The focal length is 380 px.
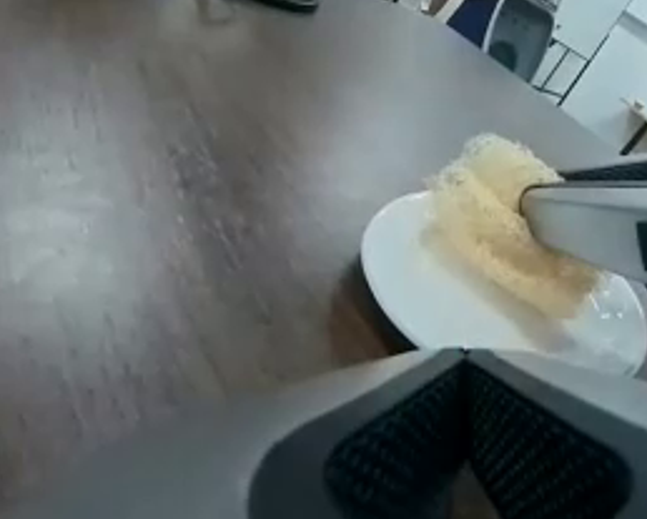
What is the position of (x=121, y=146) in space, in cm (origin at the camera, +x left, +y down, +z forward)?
(8.8, -4.3, 16.1)

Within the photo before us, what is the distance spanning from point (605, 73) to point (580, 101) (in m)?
0.37

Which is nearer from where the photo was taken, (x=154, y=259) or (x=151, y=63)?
(x=154, y=259)

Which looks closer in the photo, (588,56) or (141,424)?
(141,424)

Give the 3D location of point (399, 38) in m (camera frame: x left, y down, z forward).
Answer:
(-0.091, -0.302, 0.458)

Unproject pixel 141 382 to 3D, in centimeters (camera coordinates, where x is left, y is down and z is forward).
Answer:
(5.0, 3.4, 10.9)

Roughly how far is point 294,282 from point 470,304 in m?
0.07

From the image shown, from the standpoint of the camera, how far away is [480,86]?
0.44 metres

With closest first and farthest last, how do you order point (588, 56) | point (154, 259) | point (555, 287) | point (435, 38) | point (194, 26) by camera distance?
point (154, 259) → point (555, 287) → point (194, 26) → point (435, 38) → point (588, 56)

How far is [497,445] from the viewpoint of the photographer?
9.2cm

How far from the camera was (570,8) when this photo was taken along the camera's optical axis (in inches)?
72.43

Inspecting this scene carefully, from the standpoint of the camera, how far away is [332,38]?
351 mm

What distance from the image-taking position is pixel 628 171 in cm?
13.1

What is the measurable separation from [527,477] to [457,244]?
0.11m

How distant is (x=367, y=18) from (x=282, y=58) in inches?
11.20

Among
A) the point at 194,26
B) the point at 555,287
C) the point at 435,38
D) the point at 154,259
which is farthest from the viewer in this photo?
the point at 435,38

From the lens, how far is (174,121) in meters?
0.18

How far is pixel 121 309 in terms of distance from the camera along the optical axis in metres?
0.12

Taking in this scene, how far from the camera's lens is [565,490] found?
0.218 feet

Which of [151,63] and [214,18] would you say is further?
[214,18]

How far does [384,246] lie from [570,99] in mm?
3828

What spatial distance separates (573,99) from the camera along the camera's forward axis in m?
2.83

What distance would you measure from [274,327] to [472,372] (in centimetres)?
6.5
